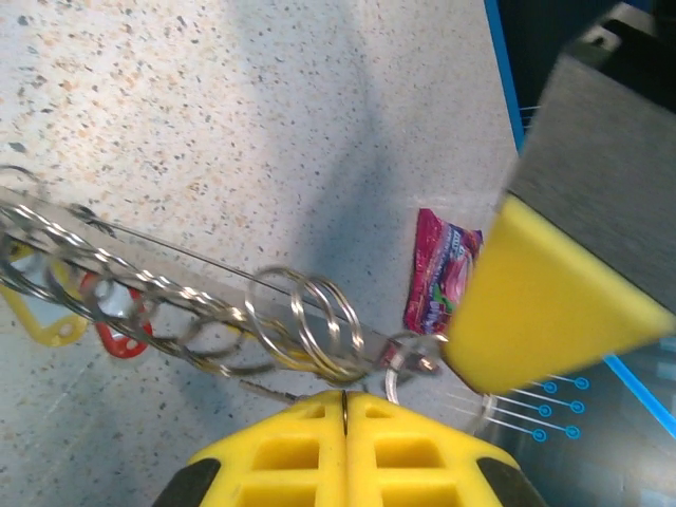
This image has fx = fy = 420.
Q: How far is the snack packet displaced sideways from the gripper fingers? Answer in cm.
A: right 10.6
Q: What's the along-axis gap between the gripper tips and the snack packet? Answer in cm. Number only.
A: 31.1
